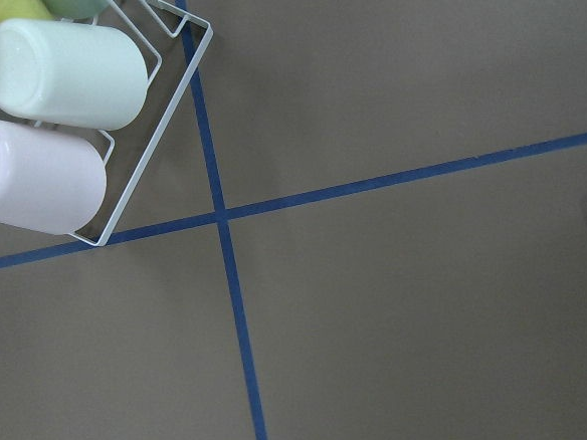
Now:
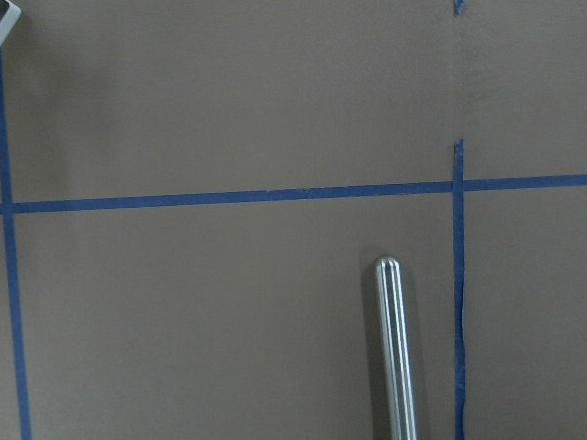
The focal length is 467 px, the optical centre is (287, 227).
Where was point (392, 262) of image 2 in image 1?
out of view
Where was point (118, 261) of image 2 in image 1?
[337, 251]
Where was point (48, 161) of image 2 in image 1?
[256, 164]
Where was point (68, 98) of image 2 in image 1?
[268, 103]
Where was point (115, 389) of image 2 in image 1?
[352, 387]
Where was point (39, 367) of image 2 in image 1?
[270, 375]
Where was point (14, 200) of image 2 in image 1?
[227, 207]
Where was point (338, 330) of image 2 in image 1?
[575, 285]
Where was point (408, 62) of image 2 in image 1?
[585, 16]
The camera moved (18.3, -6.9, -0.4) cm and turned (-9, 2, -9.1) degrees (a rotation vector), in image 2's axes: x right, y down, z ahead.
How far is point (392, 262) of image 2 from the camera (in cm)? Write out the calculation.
Match in image 1: out of view, so can't triangulate
Depth by eye ≈ 41.0 cm
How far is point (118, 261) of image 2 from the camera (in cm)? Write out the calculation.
Match in image 1: (337, 251)
Lens distortion: small
Corrected for the turn = (337, 251) rotated by (9, -2, 9.1) degrees = (322, 184)
Parallax in x = 322 − 118 = 204 px
Pixels from centre = 322 − 287 = 35 px
Depth = (focal length × move right − pixels from centre × move ahead) / parallax = (467 × 18.3 − 35 × (-0.4)) / 204 = (8546.1 − (-14)) / 204 = 8560.1 / 204 = 42.0 cm
